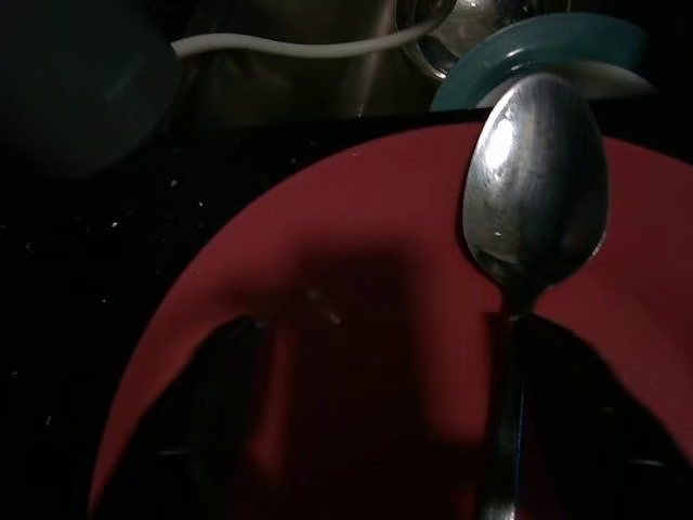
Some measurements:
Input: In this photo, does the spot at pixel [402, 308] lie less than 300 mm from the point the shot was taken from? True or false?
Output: true
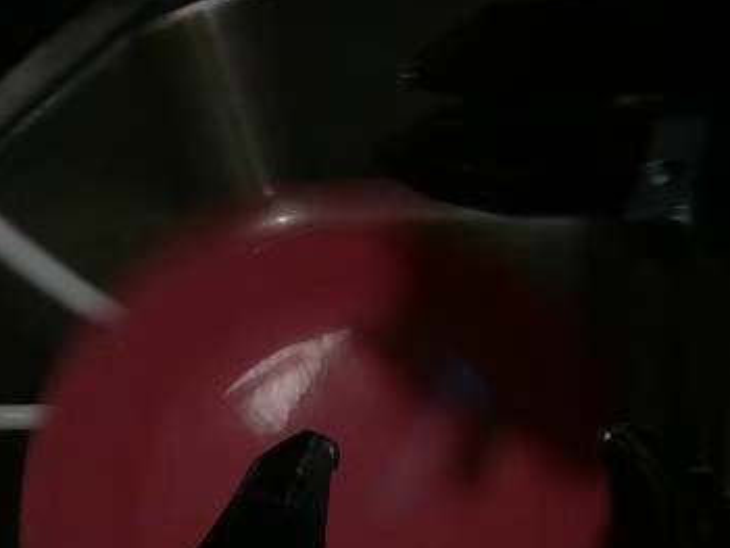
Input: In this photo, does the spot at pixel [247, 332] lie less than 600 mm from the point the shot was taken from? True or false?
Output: true
